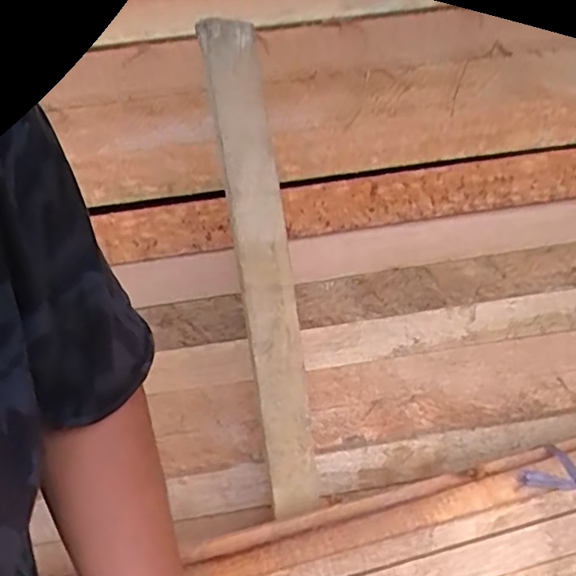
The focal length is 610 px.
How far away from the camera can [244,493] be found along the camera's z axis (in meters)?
0.737

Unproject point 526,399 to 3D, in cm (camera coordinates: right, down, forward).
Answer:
(29.8, 13.9, 76.2)

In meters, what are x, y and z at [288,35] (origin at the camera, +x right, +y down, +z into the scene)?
(0.000, -0.294, 0.711)

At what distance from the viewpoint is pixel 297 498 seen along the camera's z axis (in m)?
0.655

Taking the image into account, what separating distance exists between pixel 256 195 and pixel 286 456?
270mm

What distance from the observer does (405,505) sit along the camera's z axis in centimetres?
58.1

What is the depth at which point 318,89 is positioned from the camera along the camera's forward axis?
71.5 centimetres

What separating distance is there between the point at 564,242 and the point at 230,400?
44.1 cm

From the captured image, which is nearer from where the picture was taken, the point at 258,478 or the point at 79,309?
the point at 79,309

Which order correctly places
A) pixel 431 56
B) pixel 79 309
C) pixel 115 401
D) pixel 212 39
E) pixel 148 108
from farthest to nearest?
pixel 431 56 → pixel 148 108 → pixel 212 39 → pixel 115 401 → pixel 79 309

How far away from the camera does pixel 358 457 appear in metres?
0.748

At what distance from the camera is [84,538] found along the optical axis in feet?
1.189

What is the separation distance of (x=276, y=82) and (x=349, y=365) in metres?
0.344

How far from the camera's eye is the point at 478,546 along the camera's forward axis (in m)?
0.551

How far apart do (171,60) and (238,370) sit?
0.360m

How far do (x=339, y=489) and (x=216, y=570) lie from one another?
239 mm

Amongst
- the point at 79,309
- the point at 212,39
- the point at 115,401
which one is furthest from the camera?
the point at 212,39

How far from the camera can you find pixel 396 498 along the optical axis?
595 millimetres

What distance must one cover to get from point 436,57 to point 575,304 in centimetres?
34.7

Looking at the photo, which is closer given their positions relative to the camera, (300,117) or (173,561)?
(173,561)

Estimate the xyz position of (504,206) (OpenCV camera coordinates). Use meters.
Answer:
(0.259, -0.097, 0.731)

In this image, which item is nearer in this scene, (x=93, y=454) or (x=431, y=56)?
(x=93, y=454)

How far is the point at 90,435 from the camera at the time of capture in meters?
0.373
